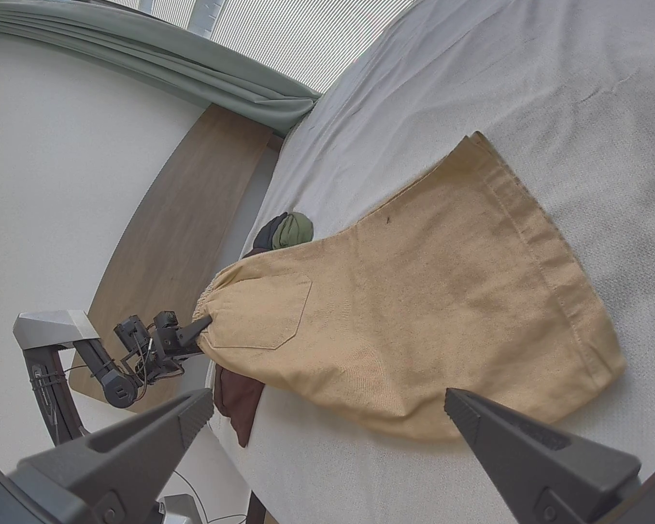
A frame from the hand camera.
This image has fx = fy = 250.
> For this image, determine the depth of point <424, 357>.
200mm
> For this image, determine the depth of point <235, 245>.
1051mm
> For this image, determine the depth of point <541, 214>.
153mm
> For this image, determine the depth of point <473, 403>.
72mm
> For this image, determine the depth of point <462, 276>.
201mm
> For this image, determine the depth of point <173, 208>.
942mm
